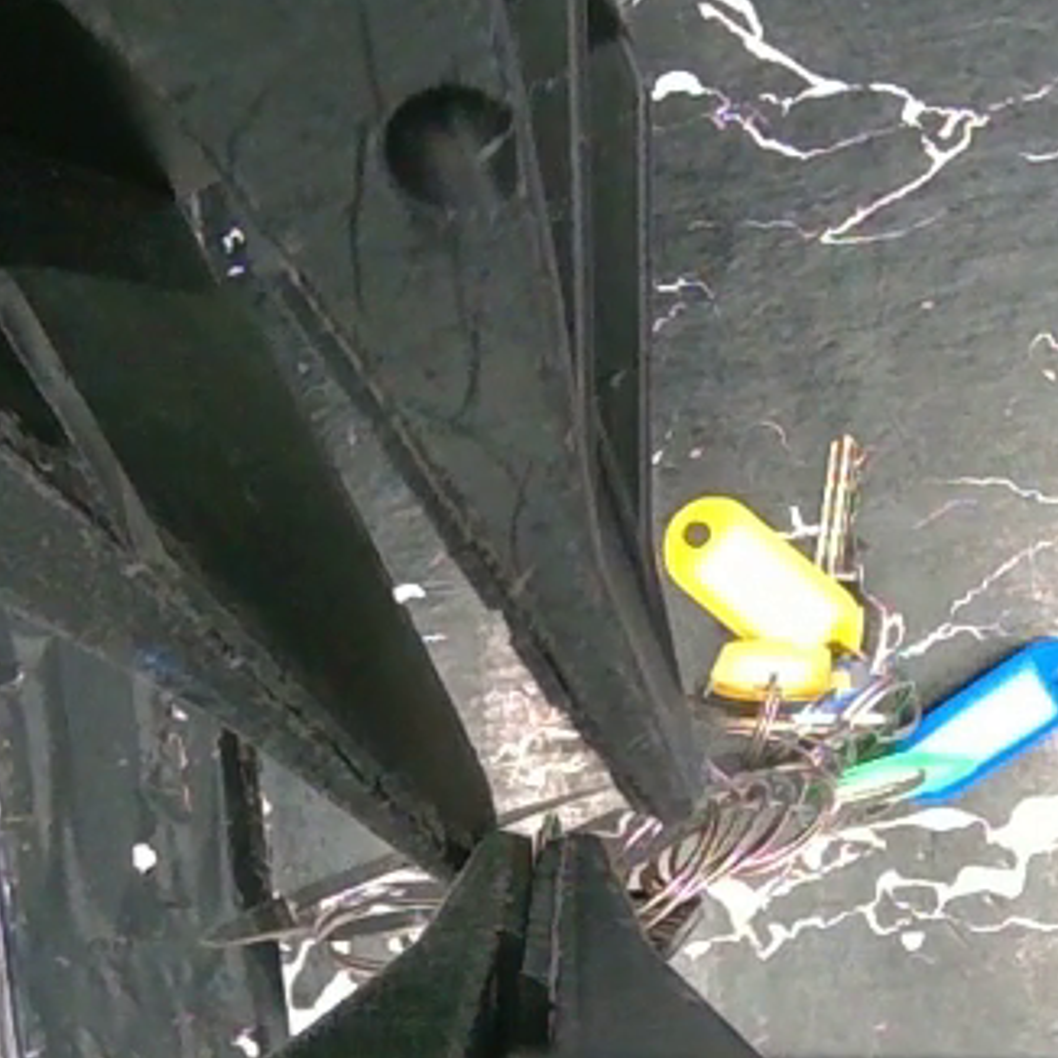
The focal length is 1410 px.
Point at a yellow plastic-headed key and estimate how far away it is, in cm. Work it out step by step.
Position in the image: (738, 569)
Edges: (676, 517), (834, 647)
Size in the image = √((834 − 676)² + (647 − 517)²) = 205 px
Physical size ≈ 4.5 cm
Depth = focal length × physical size / size in the image = 1410 × 4.5 / 205 = 31.0 cm
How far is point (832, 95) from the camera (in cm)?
30.1
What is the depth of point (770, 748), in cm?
30.1
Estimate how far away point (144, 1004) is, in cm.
34.0
